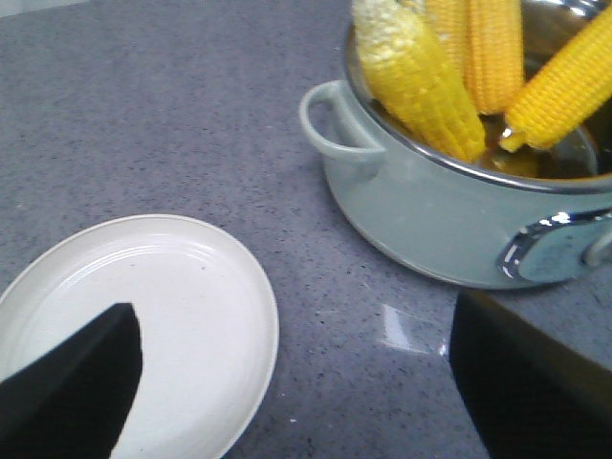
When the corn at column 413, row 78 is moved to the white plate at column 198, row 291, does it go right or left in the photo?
Left.
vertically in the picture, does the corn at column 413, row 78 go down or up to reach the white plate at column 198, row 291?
Down.
